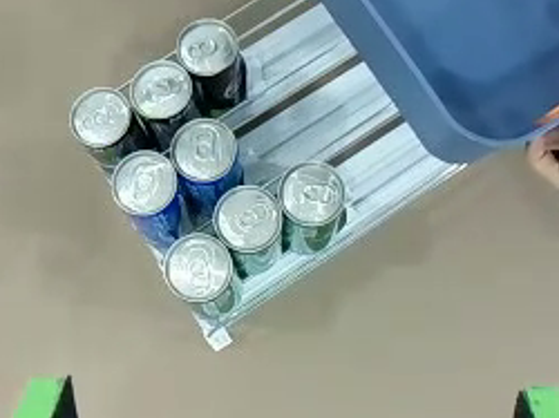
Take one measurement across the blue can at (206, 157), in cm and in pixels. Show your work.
True size ≈ 6.1 cm
Opposite edges: (195, 122), (219, 197)
Size in the image = sqrt((219 - 195)^2 + (197 - 122)^2) = 79 px
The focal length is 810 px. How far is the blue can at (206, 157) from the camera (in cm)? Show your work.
Depth = focal length * true size / size in the image = 810 * 6.1 / 79 = 62.5 cm
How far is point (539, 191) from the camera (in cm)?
75.4
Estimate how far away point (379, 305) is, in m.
0.727
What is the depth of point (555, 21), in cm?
54.2
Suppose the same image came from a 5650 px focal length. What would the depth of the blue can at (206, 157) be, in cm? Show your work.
Depth = focal length * true size / size in the image = 5650 * 6.1 / 79 = 436.3 cm
